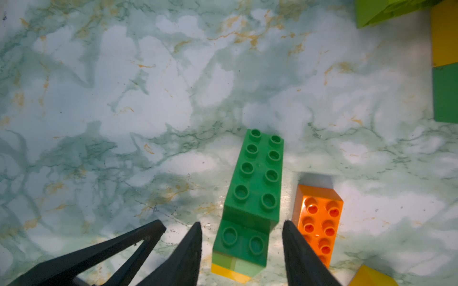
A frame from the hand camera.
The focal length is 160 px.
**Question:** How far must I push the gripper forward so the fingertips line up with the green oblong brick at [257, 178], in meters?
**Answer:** 0.016 m

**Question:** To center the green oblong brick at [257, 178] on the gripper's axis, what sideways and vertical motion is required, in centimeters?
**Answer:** Right: 1.2 cm / up: 2.4 cm

